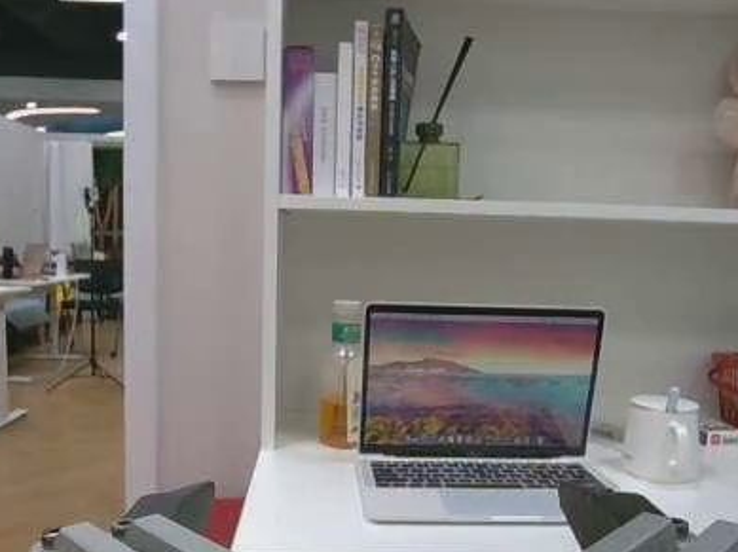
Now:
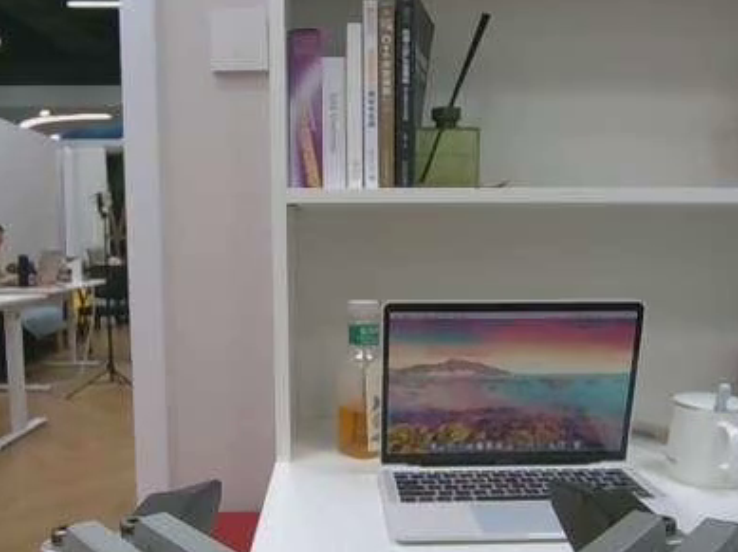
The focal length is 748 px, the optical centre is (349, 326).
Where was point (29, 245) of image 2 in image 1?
[13, 237]
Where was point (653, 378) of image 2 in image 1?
[612, 381]
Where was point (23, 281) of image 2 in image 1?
[7, 273]
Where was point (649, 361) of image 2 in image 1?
[608, 365]
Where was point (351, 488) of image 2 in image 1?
[331, 475]
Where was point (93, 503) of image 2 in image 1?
[73, 494]
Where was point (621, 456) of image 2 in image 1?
[580, 451]
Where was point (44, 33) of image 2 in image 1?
[35, 26]
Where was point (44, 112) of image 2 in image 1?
[31, 104]
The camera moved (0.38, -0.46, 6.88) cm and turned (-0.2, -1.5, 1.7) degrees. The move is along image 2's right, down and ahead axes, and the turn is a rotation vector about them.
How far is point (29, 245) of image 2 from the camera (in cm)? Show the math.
Match in image 1: (13, 237)
Lens distortion: small
Without the rotation = (13, 237) rotated by (0.2, 1.5, -1.7) degrees = (34, 245)
Shift in x = 34 - 29 = 5 px, too small to triangulate
Depth by eye ~ 679.6 cm
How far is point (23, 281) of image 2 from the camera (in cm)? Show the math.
Match in image 1: (7, 273)
Lens distortion: small
Without the rotation = (7, 273) rotated by (0.2, 1.5, -1.7) degrees = (29, 281)
Shift in x = 29 - 23 = 6 px, too small to triangulate
Depth by eye ~ 539.1 cm
